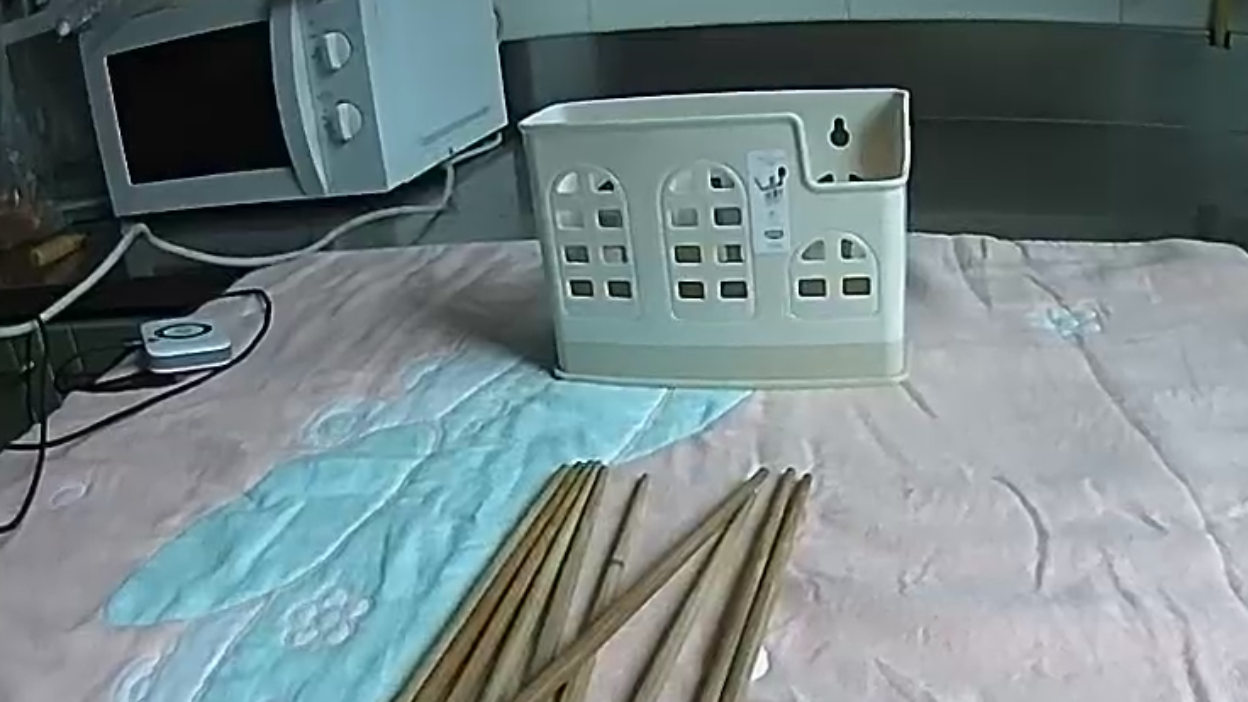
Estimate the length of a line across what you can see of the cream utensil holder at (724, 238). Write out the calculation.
True size ~ 19.4 cm
Edges: (536, 244), (907, 237)
Size in the image = sqrt((907 - 536)**2 + (244 - 237)**2) = 371 px
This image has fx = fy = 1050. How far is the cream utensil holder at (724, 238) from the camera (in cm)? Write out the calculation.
Depth = focal length * true size / size in the image = 1050 * 19.4 / 371 = 54.9 cm
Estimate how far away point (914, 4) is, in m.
1.182
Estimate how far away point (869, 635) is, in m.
0.368
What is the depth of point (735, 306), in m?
0.533
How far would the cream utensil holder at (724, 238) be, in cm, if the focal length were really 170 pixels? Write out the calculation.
Depth = focal length * true size / size in the image = 170 * 19.4 / 371 = 8.9 cm
